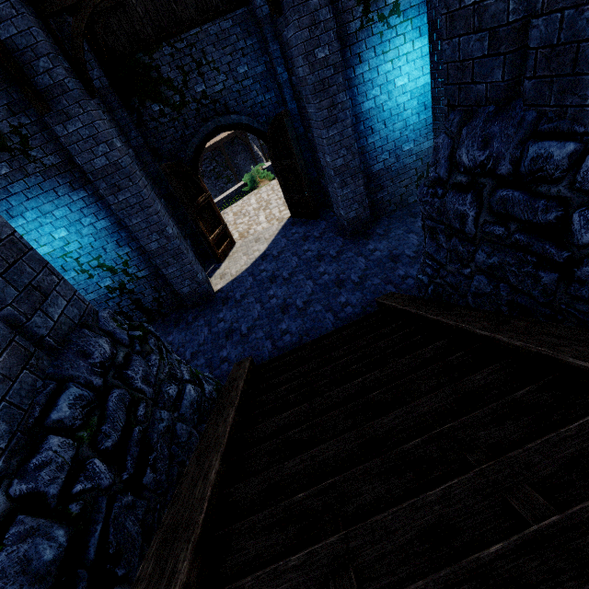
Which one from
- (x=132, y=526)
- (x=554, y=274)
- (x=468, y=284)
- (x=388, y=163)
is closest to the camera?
(x=132, y=526)

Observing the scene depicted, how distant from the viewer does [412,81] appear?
7293 mm

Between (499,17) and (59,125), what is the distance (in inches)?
286

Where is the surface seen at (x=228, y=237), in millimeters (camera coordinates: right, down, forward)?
(-2451, -2108, 10969)

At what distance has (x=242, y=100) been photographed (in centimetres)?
911

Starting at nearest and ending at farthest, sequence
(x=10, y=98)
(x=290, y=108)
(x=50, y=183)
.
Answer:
(x=10, y=98) → (x=50, y=183) → (x=290, y=108)

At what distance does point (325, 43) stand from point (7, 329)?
740cm

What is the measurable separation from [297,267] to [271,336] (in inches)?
103

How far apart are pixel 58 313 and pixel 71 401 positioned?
96cm

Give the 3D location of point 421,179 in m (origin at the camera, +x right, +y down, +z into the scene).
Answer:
(3.76, -3.43, 8.75)

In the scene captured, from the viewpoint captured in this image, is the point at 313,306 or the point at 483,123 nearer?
the point at 483,123

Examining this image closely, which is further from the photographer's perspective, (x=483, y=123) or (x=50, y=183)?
(x=50, y=183)

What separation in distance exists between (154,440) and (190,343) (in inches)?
194

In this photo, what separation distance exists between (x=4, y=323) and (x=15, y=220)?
620 cm

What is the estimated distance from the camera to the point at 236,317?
302 inches

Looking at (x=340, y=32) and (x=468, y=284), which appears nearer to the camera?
(x=468, y=284)

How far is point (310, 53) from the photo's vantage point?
20.5 ft

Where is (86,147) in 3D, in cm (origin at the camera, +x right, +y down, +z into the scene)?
(-431, -305, 611)

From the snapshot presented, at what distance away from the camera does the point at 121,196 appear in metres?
6.75

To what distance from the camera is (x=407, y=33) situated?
22.1 ft

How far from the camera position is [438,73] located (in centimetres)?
693

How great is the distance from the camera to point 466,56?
2668 mm

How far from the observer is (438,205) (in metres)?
3.38
